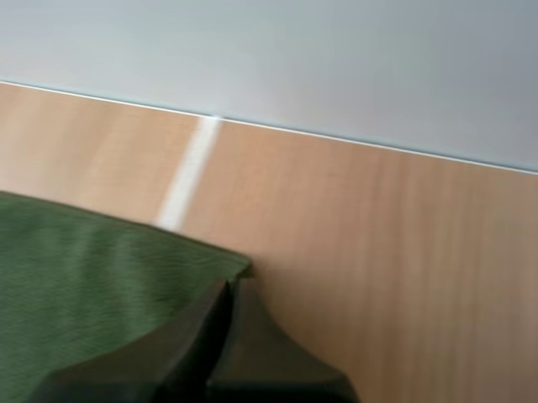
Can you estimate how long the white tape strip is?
approx. 2.6in
